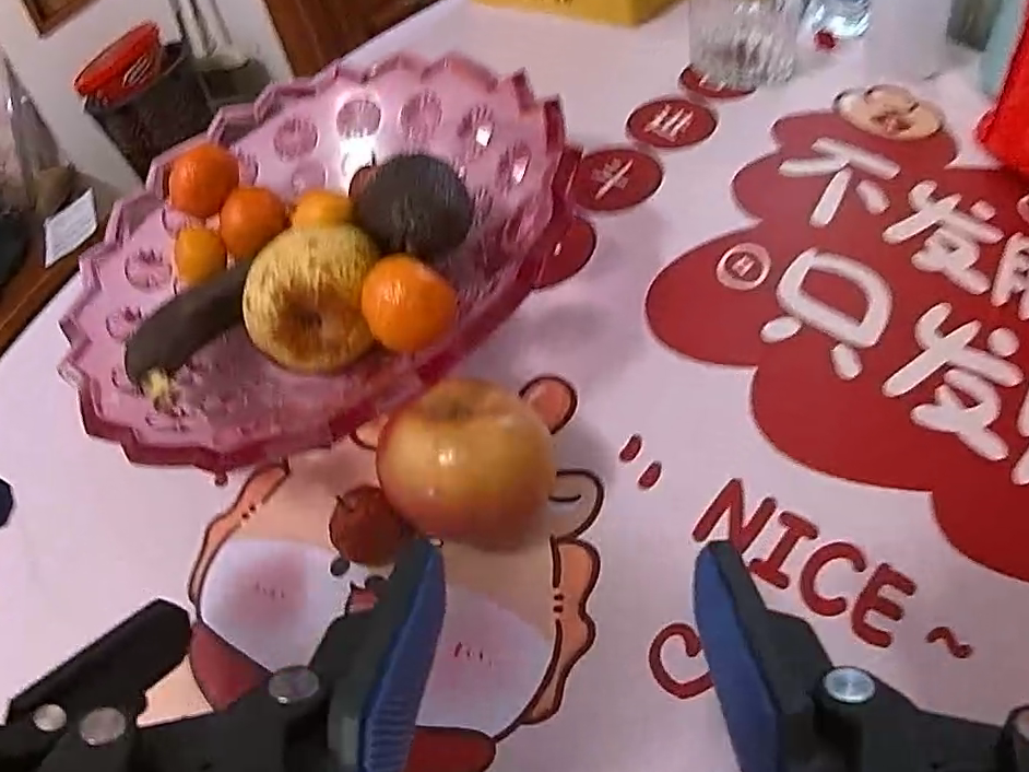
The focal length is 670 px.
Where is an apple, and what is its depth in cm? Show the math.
Location: (465, 460)
Edges: (379, 439), (553, 482)
Size in pixels = sqrt((553 - 379)**2 + (482 - 439)**2) = 179 px
Real size ~ 6.4 cm
Distance = focal length * real size / size in pixels = 670 * 6.4 / 179 = 24.0 cm
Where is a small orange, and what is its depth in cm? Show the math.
Location: (404, 297)
Edges: (379, 341), (432, 270)
Size in pixels = sqrt((432 - 379)**2 + (341 - 270)**2) = 89 px
Real size ~ 3.6 cm
Distance = focal length * real size / size in pixels = 670 * 3.6 / 89 = 27.1 cm
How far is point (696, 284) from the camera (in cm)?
32.5
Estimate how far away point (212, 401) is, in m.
0.28
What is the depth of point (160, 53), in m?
1.02
